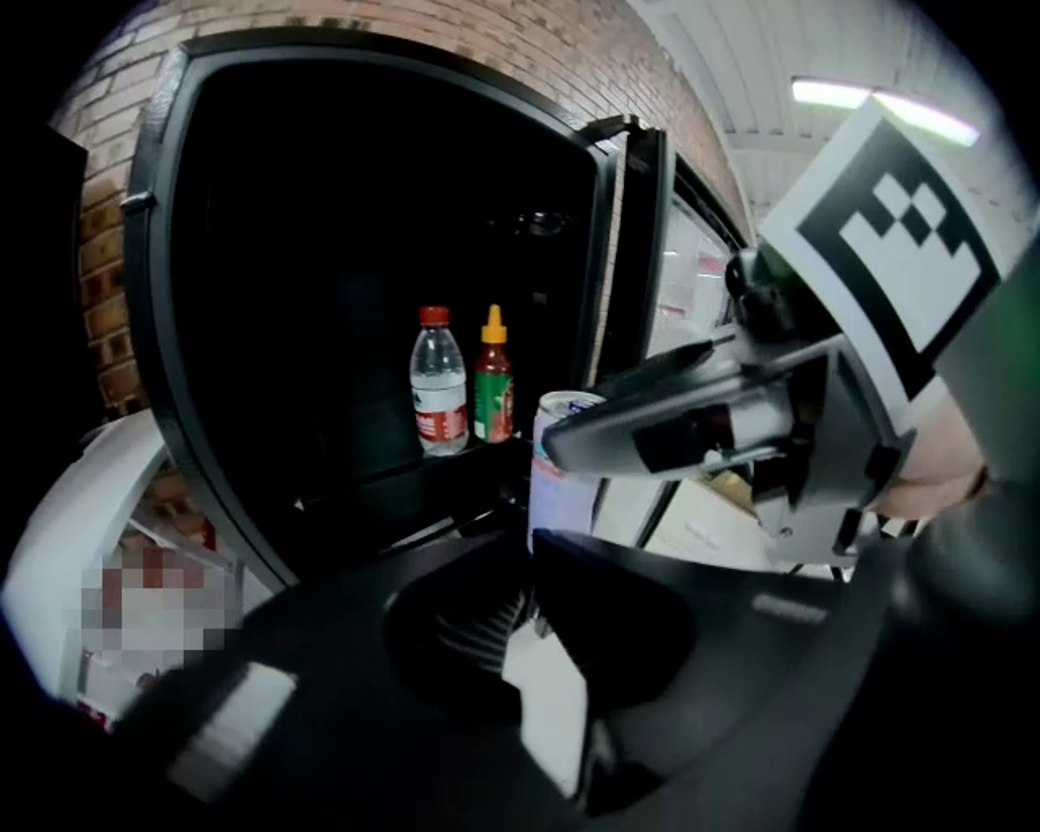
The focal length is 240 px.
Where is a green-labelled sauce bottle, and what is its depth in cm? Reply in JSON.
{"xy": [496, 377], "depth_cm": 29.5}
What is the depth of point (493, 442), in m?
0.329
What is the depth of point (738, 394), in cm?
6.3
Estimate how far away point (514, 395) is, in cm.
34.3
